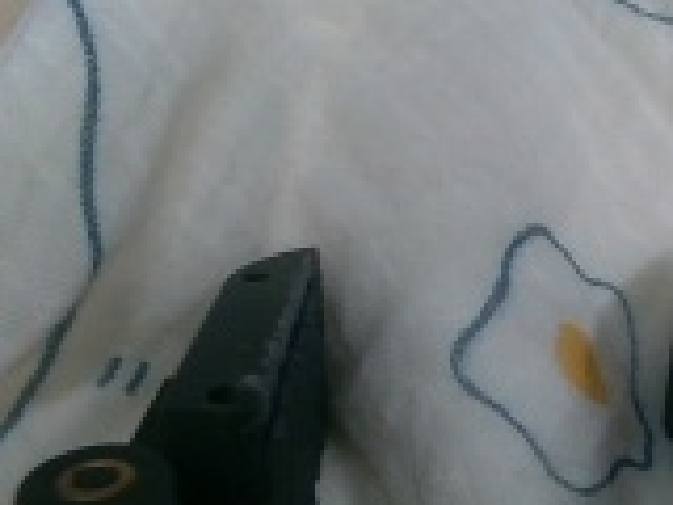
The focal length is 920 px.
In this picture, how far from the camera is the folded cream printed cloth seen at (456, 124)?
101 millimeters
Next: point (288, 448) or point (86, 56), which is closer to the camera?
point (288, 448)
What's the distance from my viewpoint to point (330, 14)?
110 millimeters
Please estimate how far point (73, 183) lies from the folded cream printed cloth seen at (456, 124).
43 millimeters
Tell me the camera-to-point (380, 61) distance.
106 millimeters
